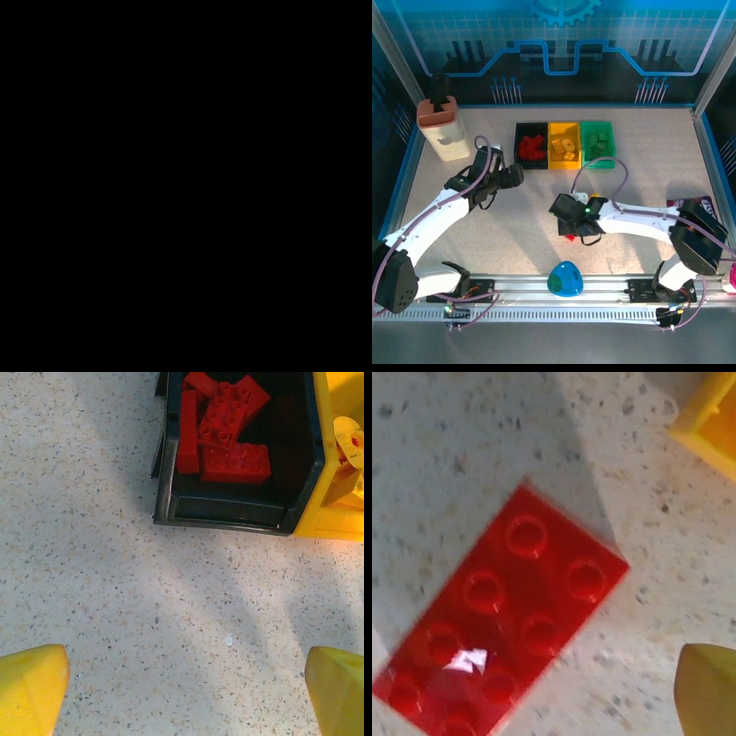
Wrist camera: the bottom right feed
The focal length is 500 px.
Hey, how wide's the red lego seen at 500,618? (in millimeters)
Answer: 30 mm
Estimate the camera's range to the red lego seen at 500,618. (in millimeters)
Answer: 114 mm
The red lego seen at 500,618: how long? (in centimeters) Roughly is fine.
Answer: 6 cm
